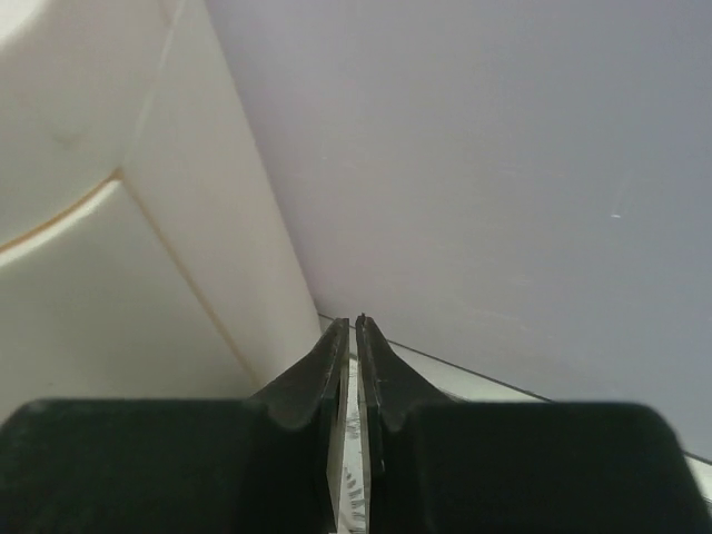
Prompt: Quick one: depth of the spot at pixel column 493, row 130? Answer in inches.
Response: 7.3 in

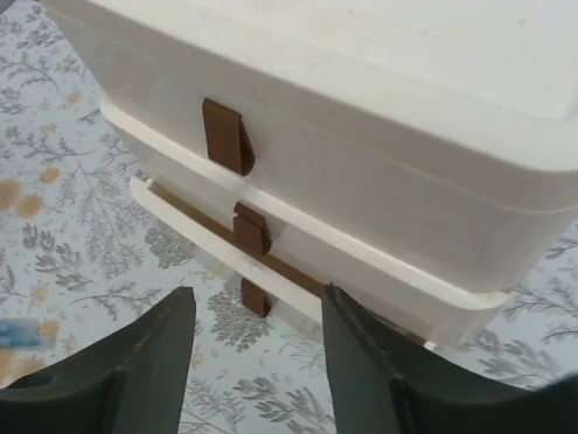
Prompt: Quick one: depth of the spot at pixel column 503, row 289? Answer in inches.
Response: 8.2 in

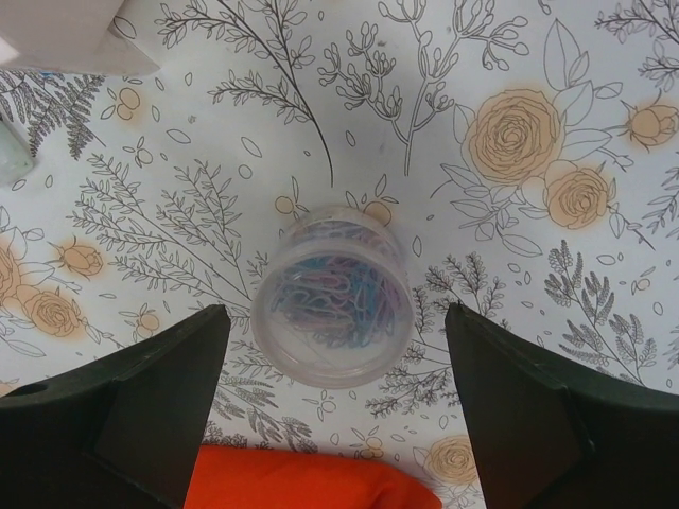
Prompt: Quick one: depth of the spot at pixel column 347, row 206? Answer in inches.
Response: 7.4 in

